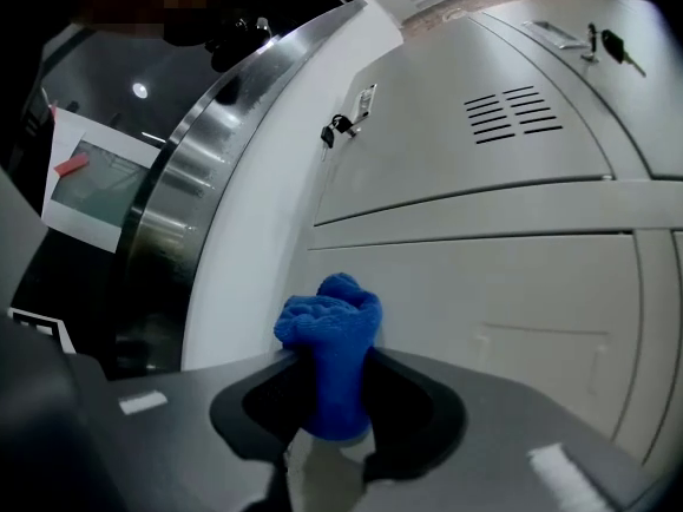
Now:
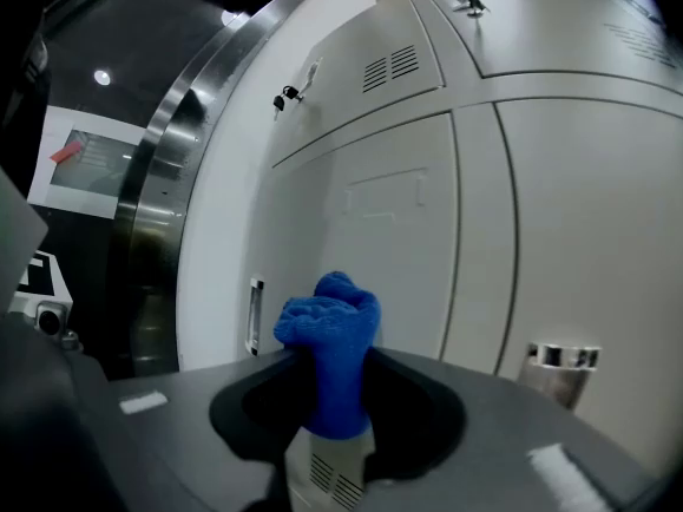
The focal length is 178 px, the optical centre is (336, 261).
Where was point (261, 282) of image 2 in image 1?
hidden
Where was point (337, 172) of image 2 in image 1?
[458, 290]
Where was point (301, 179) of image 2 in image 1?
[374, 271]
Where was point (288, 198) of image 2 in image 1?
hidden
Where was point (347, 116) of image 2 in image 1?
[458, 179]
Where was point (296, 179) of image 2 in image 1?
[363, 266]
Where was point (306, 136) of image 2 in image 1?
[374, 193]
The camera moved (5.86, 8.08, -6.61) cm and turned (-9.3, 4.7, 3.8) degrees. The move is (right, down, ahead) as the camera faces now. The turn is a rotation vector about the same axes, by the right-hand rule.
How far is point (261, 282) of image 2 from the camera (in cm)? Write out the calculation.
In image 1: hidden, so can't triangulate
Depth by eye ≈ 22.3 cm
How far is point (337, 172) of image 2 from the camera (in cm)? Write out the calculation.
In image 1: (458, 290)
Lens distortion: too large to triangulate
Depth by eye ≈ 15.8 cm
